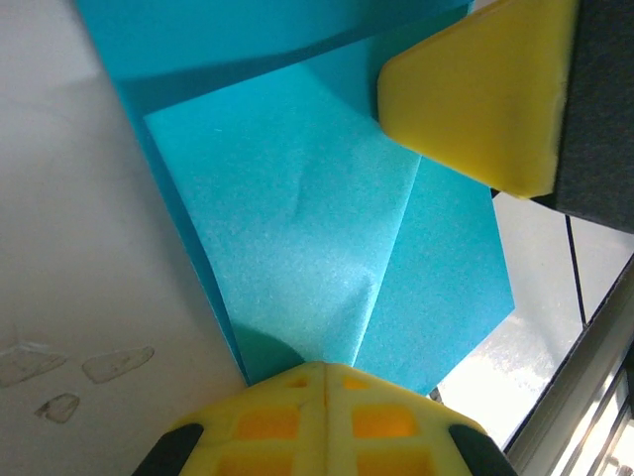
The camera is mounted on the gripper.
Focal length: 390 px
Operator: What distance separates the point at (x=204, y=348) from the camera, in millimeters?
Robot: approximately 78 millimeters
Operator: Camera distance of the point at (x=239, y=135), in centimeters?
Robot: approximately 7.5 centimeters
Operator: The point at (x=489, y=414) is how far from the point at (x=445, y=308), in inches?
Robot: approximately 2.3 inches
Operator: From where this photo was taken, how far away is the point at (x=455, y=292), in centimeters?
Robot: approximately 12.1 centimeters
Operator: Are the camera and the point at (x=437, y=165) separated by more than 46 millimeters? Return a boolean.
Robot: true
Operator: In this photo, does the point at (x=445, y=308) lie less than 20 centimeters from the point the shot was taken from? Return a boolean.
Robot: true
